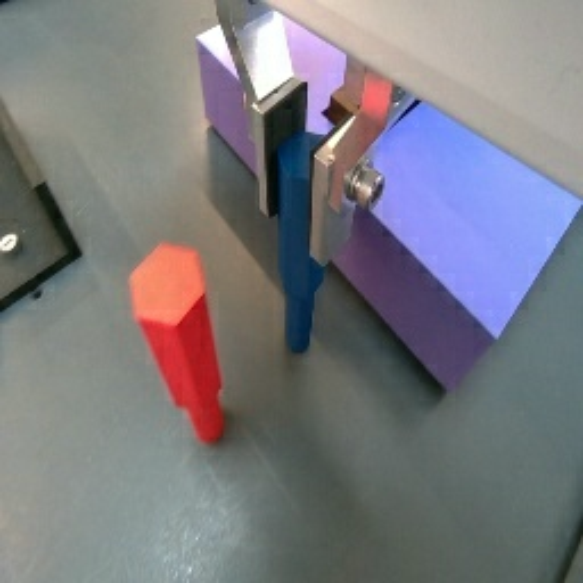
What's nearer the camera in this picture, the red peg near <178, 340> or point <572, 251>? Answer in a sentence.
Between the red peg near <178, 340> and point <572, 251>, the one closer to the camera is the red peg near <178, 340>.
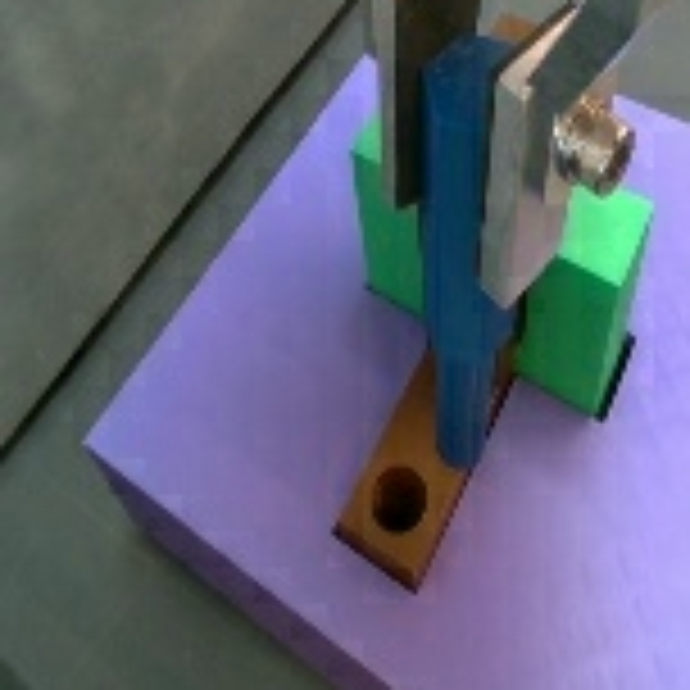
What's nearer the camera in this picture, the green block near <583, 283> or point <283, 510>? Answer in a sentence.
Between the green block near <583, 283> and point <283, 510>, the one closer to the camera is the green block near <583, 283>.
